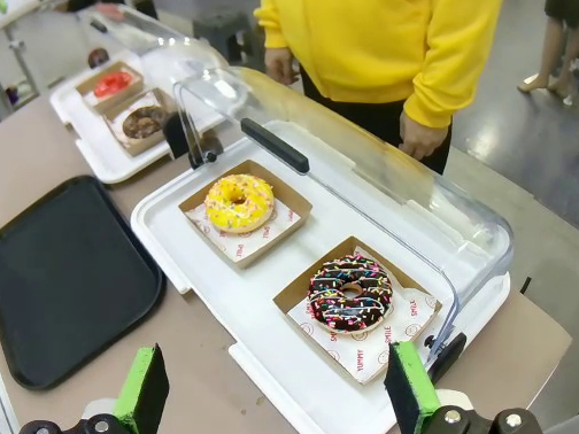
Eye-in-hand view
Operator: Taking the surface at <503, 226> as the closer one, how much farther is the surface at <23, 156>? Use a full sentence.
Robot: The surface at <23, 156> is more remote from the camera than the surface at <503, 226> by 431 millimeters.
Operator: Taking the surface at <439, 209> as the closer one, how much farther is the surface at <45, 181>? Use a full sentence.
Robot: The surface at <45, 181> is more remote from the camera than the surface at <439, 209> by 359 millimeters.
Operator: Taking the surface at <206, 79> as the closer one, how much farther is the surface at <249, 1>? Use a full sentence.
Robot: The surface at <249, 1> is more remote from the camera than the surface at <206, 79> by 2305 millimeters.
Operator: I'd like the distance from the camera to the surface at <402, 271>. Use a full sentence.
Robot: The distance between the lens and the surface at <402, 271> is 461 millimeters.
